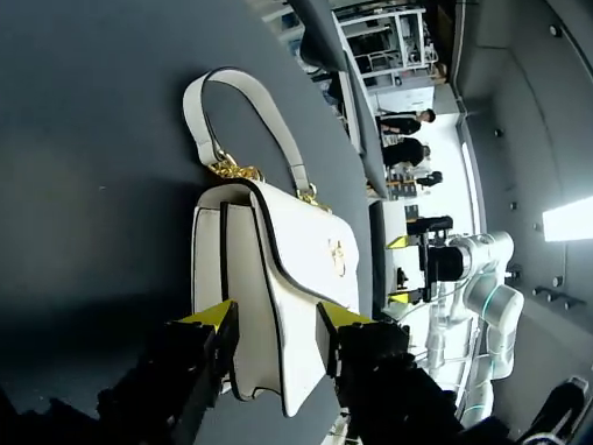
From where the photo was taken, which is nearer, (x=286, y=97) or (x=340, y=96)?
(x=286, y=97)

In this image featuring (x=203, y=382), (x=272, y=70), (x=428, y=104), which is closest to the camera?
(x=203, y=382)

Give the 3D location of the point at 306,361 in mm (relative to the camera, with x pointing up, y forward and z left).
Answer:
(-81, 128, -8)

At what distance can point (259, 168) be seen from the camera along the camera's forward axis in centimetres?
22.6

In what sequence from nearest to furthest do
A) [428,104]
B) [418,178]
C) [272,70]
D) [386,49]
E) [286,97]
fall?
[272,70]
[286,97]
[386,49]
[428,104]
[418,178]

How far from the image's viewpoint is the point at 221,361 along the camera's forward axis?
8.3 cm

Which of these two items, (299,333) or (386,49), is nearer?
(299,333)

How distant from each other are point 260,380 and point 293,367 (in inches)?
0.72

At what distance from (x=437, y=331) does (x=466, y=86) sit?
14.689 feet

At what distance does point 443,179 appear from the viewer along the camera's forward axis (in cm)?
440.5

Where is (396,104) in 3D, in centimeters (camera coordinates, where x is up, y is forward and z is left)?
(225.1, 410.2, -198.0)

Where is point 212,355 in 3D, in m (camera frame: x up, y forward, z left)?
(-0.047, 0.074, 0.028)

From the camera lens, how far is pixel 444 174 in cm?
439.9

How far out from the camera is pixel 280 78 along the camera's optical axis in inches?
11.45

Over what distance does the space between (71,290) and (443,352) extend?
86.63 inches

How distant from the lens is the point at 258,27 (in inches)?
9.78

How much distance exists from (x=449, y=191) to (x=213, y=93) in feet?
17.384

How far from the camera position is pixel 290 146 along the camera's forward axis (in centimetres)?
26.6

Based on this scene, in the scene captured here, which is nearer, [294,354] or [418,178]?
[294,354]

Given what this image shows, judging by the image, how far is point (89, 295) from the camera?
0.079 m

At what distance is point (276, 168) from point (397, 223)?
1.524 m

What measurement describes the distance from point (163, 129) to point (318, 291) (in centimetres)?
13.6

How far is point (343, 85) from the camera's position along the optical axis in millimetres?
1236
